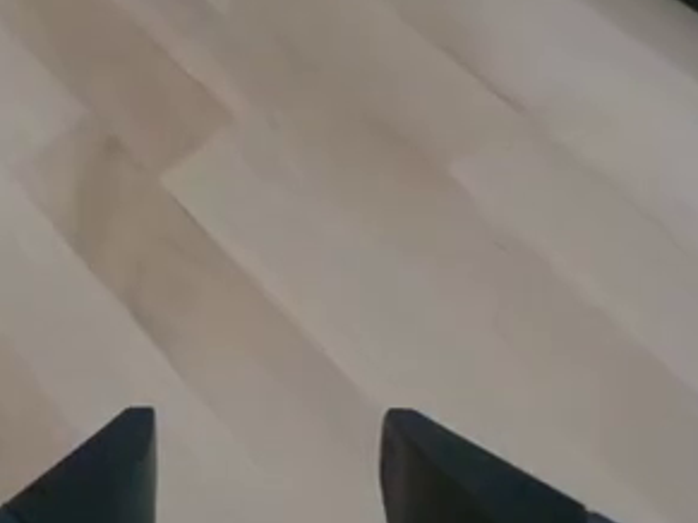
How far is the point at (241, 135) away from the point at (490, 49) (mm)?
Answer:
122 mm.
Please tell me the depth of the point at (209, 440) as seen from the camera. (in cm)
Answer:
28.8 cm.
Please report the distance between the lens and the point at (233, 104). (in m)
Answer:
0.356 m.
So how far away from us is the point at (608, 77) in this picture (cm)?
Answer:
38.1 cm.
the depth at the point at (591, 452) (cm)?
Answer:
30.3 cm.
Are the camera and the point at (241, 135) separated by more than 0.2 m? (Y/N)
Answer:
Y.
